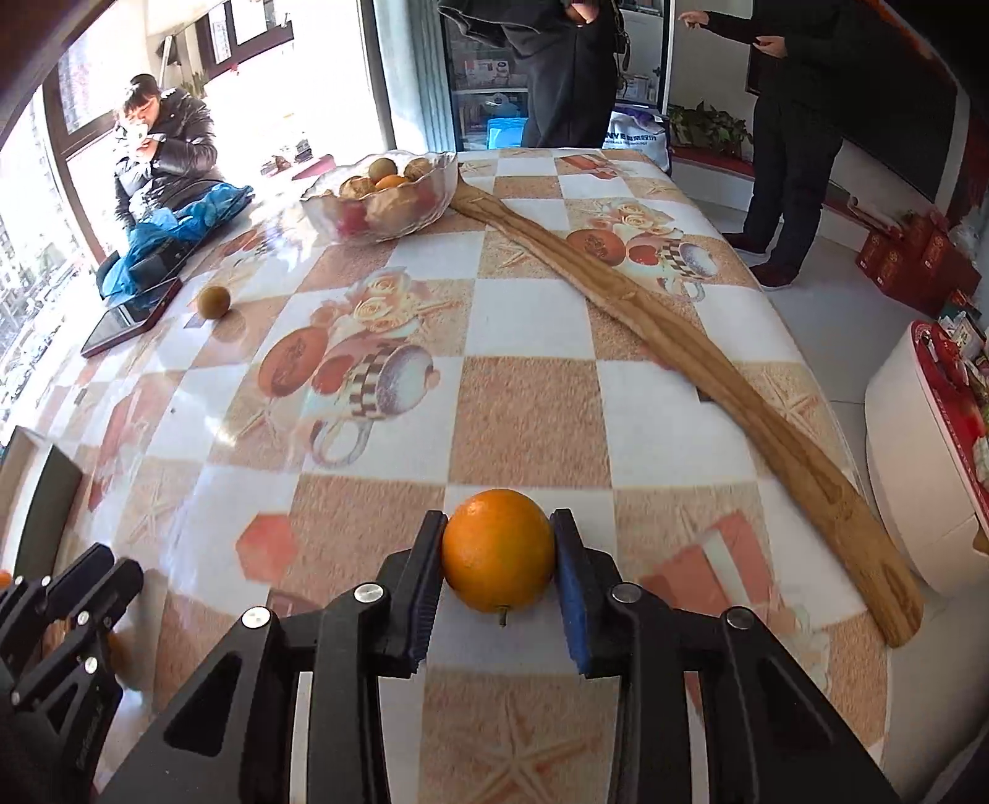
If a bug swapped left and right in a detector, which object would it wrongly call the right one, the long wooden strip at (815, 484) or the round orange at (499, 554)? the round orange
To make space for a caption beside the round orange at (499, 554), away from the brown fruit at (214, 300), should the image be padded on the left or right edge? right
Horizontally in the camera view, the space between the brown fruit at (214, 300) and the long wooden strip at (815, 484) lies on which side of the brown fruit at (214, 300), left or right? right
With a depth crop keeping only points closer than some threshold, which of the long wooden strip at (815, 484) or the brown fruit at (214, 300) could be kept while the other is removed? the long wooden strip
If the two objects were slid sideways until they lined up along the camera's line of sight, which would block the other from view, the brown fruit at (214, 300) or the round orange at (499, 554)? the round orange
